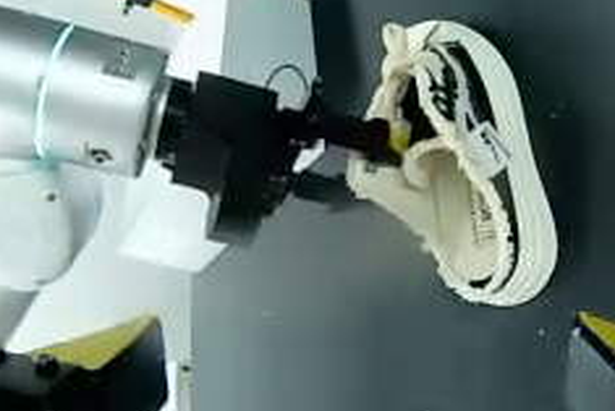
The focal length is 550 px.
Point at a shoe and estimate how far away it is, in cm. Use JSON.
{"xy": [467, 192], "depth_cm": 38.6}
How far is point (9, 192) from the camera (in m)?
0.314
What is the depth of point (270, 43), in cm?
70.1
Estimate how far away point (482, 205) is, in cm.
37.5
